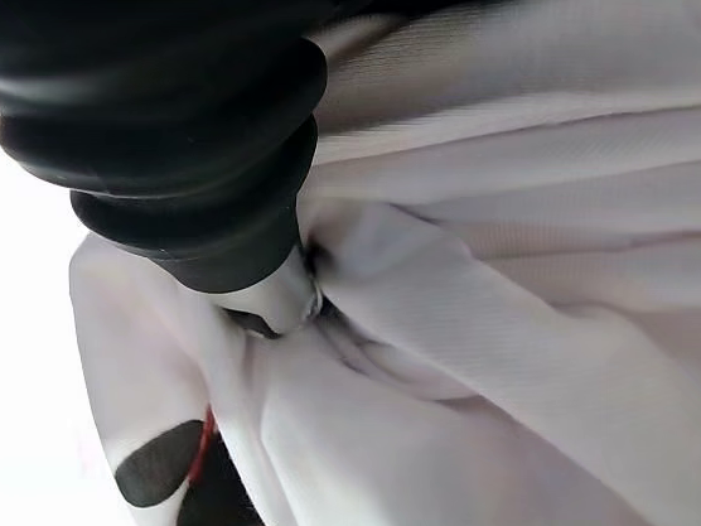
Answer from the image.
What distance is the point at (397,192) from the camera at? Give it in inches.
3.0 in
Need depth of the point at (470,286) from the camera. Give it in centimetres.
7.2 cm
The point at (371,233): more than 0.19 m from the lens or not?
Nope
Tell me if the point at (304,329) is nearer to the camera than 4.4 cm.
Nope
